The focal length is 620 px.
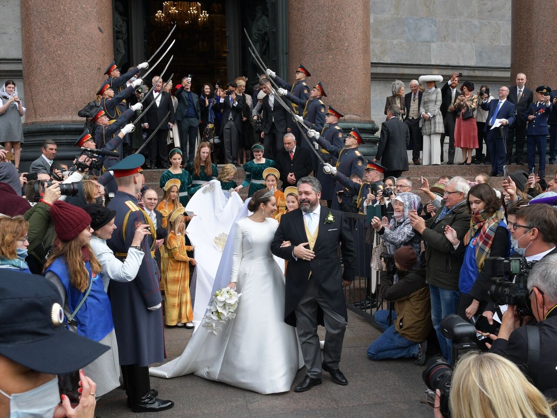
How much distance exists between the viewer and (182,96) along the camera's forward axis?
1305cm

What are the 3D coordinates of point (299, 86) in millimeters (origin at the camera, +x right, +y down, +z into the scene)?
(403, -2390, 12156)

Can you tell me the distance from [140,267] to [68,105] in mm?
6798

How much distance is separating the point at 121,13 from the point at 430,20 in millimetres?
8983

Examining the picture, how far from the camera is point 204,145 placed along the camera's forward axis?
1052 centimetres

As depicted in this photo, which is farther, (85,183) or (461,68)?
(461,68)

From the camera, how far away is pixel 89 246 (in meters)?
4.61

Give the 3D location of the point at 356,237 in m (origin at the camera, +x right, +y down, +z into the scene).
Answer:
(1.06, 0.39, 8.53)

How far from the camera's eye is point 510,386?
2.14 m

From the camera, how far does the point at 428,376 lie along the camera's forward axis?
274 centimetres

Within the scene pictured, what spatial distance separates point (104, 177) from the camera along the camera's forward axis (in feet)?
23.0

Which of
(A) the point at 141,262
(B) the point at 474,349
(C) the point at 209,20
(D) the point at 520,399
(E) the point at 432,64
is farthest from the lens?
(C) the point at 209,20

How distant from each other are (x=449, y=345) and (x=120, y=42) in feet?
39.7

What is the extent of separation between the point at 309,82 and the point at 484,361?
10.8 metres

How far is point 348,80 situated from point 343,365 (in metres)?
7.21

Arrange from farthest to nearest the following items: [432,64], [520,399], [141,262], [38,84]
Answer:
[432,64] > [38,84] > [141,262] > [520,399]

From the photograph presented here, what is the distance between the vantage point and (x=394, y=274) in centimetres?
690

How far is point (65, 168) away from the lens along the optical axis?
330 inches

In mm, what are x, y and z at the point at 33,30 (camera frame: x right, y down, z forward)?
(-4213, -3075, 10727)

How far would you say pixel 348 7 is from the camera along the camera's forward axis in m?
12.0

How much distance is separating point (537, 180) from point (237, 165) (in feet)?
20.5

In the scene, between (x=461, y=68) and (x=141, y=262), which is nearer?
(x=141, y=262)

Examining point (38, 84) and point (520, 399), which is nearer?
point (520, 399)
